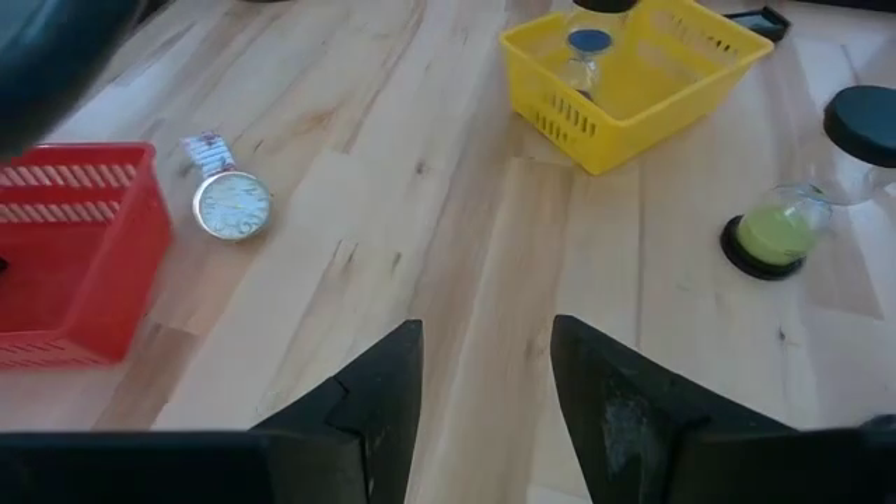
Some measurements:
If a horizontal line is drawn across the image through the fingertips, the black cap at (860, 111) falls above it.
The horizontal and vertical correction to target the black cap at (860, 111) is 17 centimetres right and 5 centimetres up.
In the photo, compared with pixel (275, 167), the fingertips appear lower.
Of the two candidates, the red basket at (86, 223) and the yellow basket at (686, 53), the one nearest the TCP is the red basket.
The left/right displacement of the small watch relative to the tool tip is 14 centimetres left.
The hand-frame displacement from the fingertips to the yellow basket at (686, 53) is 17 centimetres right, 8 centimetres up and 28 centimetres forward.
